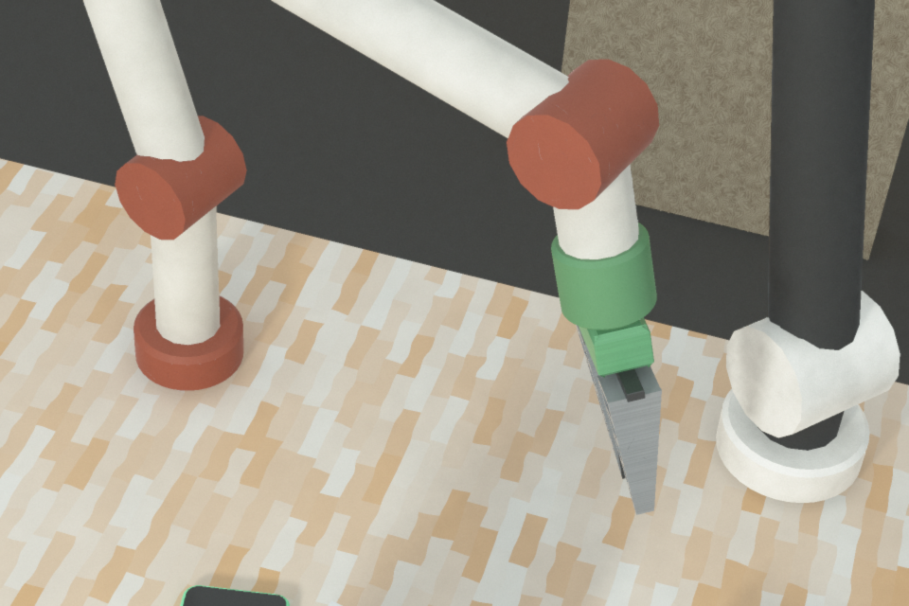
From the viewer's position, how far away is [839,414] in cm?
132.3

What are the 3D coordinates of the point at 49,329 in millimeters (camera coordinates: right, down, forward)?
(-308, 20, 1426)

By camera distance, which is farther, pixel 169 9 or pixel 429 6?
pixel 169 9

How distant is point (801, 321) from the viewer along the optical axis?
126.7 cm

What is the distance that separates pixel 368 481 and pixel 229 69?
1.980 m

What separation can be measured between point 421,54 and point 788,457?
44.0 cm

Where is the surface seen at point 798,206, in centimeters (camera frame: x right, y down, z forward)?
(22.5, -6.3, 122.4)

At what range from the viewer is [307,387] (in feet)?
4.585

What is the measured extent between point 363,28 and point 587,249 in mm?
182

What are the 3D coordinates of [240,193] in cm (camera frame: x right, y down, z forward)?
(-33.9, -17.4, 297.4)

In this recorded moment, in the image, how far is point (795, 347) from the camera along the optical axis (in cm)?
126.9

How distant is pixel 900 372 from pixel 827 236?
62.93 inches

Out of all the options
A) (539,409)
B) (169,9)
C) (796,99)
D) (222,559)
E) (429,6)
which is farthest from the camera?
(169,9)

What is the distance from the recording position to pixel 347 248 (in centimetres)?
151.5

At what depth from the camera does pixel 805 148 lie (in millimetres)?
1200

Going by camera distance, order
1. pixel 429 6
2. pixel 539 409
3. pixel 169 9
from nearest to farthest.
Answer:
pixel 429 6 → pixel 539 409 → pixel 169 9

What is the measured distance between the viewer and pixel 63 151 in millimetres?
3025

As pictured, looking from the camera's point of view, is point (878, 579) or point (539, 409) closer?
point (878, 579)

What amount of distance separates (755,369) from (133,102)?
1.517 ft

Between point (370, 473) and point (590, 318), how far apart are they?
296 millimetres

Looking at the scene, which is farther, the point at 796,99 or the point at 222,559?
the point at 222,559

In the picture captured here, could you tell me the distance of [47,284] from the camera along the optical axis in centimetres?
146.2

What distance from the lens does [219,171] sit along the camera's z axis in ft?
4.204
